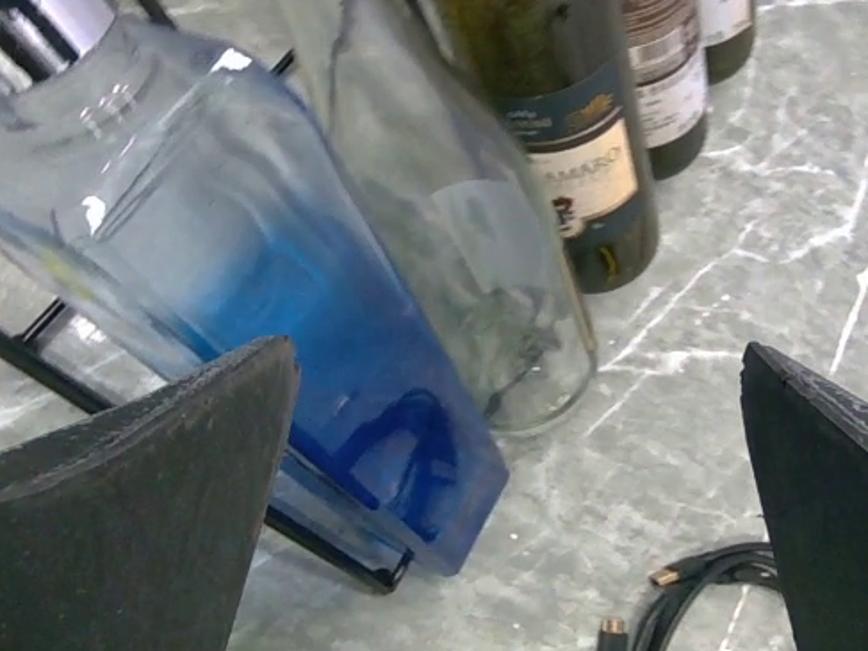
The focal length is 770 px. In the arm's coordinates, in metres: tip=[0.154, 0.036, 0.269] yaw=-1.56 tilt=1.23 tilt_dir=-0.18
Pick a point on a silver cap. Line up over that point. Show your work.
Silver cap: at (13, 11)
Spot straight below the gripper: (366, 411)
Gap right in the picture ≈ -0.092 m
Gap up in the picture ≈ 0.050 m
Picture right, in the arm's axes = (cos(yaw), sin(yaw)) = (cos(-1.56), sin(-1.56)) = (0.011, -1.000)
Picture up, in the arm's axes = (-sin(yaw), cos(yaw)) = (1.000, 0.011)
Move = gap right * picture right + gap up * picture up = -0.092 * (0.011, -1.000) + 0.050 * (1.000, 0.011) = (0.049, 0.093) m
Target = tip + move = (0.154, 0.036) + (0.049, 0.093) = (0.203, 0.129) m
Distance to move = sqrt(0.049^2 + 0.093^2) = 0.105 m
Lined up already (within 0.02 m)? 0.105 >= 0.02, so no
